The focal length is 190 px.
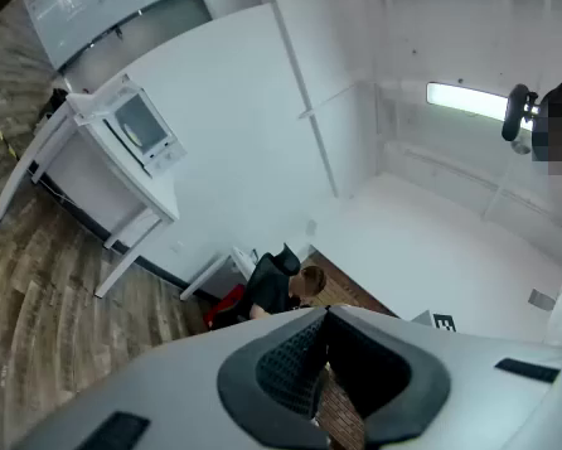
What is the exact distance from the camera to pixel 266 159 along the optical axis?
6.060ft

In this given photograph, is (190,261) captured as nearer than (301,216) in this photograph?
Yes

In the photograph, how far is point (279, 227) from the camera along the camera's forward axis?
2.432 meters

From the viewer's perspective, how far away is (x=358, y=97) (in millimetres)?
1852

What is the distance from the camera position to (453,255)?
1665mm

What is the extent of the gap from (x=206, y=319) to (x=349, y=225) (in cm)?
214.1

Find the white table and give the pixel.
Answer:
[101,159]

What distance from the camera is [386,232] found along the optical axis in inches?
88.04

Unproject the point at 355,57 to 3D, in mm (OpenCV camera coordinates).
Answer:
(721, -1853, 1532)

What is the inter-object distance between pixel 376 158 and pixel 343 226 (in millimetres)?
1234

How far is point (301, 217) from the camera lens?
254.5 centimetres

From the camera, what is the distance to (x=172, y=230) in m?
1.748

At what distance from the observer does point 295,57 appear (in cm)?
134.0

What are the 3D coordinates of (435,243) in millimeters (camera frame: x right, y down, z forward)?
(1867, 268, 1845)

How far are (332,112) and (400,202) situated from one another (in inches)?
62.62

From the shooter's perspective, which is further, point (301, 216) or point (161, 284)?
point (301, 216)

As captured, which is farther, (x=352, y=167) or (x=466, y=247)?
(x=352, y=167)

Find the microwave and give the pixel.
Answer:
(139, 124)

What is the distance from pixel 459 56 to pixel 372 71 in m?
1.027
